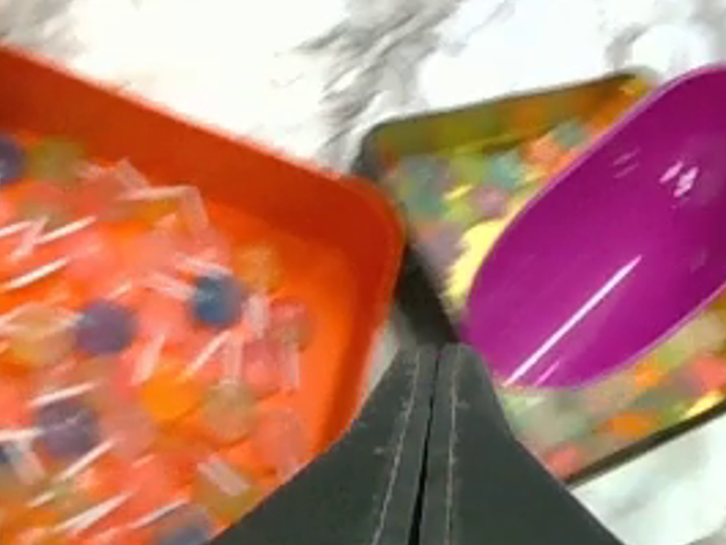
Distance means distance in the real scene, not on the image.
spatial distance the spot at pixel [343, 324] to the spot at pixel [357, 146]	10 centimeters
the spot at pixel [179, 464]-the spot at pixel [357, 146] closer to camera	The spot at pixel [179, 464]
distance between the spot at pixel [409, 12] and the spot at pixel [354, 521]	50 centimeters
which farther the spot at pixel [343, 324] or the spot at pixel [354, 521]	The spot at pixel [343, 324]
the spot at pixel [247, 220] camera distance	48 centimeters
the spot at pixel [409, 12] depth estimate	57 centimeters
depth reading for the spot at pixel [113, 23]	50 centimeters
range the spot at pixel [179, 464] to the spot at pixel [247, 220]	11 centimeters
